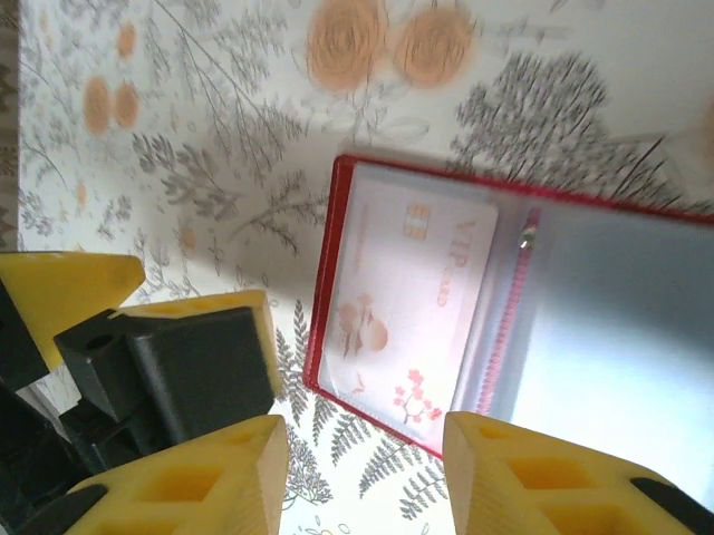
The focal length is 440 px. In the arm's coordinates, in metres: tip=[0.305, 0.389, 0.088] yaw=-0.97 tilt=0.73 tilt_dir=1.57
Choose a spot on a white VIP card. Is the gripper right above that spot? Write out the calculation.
White VIP card: pixel (415, 292)
Where the gripper would land: (488, 358)
Error right in the image ≈ -0.029 m
Error up in the image ≈ 0.022 m
Image right, in the arm's axes = (cos(yaw), sin(yaw)) = (cos(-0.97), sin(-0.97)) = (0.565, -0.825)
Image up, in the arm's axes = (-sin(yaw), cos(yaw)) = (0.825, 0.565)
Move = error right × image right + error up × image up = -0.029 × (0.565, -0.825) + 0.022 × (0.825, 0.565) = (0.002, 0.036) m
New position = tip + move = (0.305, 0.389) + (0.002, 0.036) = (0.307, 0.425) m
Distance to move = √(0.002² + 0.036²) = 0.036 m
Lined up (within 0.02 m)? 0.036 ≥ 0.02, so no
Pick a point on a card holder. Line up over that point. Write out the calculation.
Card holder: pixel (336, 280)
Where the gripper would land: (488, 358)
Error right in the image ≈ -0.067 m
Error up in the image ≈ 0.025 m
Image right, in the arm's axes = (cos(yaw), sin(yaw)) = (cos(-0.97), sin(-0.97)) = (0.565, -0.825)
Image up, in the arm's axes = (-sin(yaw), cos(yaw)) = (0.825, 0.565)
Move = error right × image right + error up × image up = -0.067 × (0.565, -0.825) + 0.025 × (0.825, 0.565) = (-0.017, 0.069) m
New position = tip + move = (0.305, 0.389) + (-0.017, 0.069) = (0.288, 0.458) m
Distance to move = √((-0.017)² + 0.069²) = 0.071 m
Lined up before the move (within 0.02 m)? 0.071 ≥ 0.02, so no
